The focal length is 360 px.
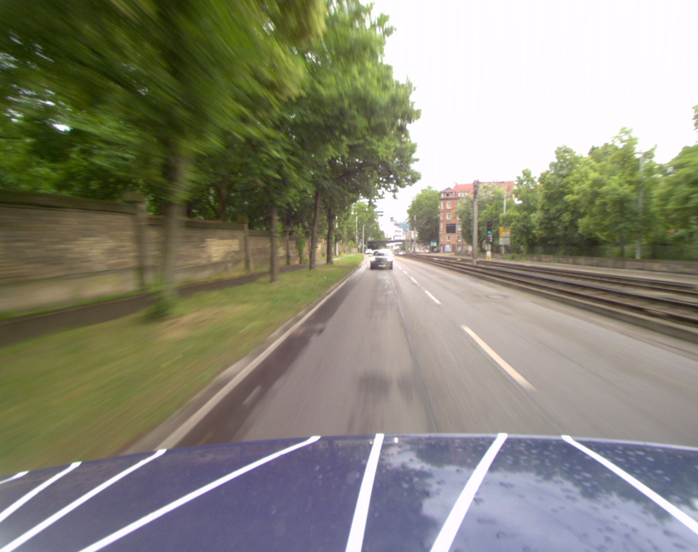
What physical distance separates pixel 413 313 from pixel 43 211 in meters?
8.63

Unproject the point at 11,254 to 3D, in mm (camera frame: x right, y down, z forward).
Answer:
(-6743, -474, 8000)

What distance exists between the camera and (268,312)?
8.46 meters

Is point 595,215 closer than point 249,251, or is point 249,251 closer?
point 249,251

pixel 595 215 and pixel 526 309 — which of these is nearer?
pixel 526 309

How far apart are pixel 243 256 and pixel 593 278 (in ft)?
59.3

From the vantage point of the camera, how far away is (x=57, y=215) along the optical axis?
892 centimetres

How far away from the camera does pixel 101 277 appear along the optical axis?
33.9 feet

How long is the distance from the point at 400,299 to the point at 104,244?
842cm

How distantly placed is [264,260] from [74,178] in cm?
1370

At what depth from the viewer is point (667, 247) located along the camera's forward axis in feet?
93.8

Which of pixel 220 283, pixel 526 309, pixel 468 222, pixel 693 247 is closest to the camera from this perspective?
pixel 526 309

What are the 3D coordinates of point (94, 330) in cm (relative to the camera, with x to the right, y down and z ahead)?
(-460, 97, 720)

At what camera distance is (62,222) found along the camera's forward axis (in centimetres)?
911

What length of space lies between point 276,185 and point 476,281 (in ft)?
32.4

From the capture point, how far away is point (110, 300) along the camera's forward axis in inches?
418

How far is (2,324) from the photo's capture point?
25.1 ft

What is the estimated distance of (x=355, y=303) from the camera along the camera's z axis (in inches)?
432

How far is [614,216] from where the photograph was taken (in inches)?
1078

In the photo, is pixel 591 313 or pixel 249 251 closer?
pixel 591 313

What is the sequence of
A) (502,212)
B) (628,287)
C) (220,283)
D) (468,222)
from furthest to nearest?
(468,222)
(502,212)
(220,283)
(628,287)

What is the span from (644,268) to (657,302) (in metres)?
28.0

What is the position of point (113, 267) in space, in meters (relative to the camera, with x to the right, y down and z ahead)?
(-6.45, -0.27, 10.75)
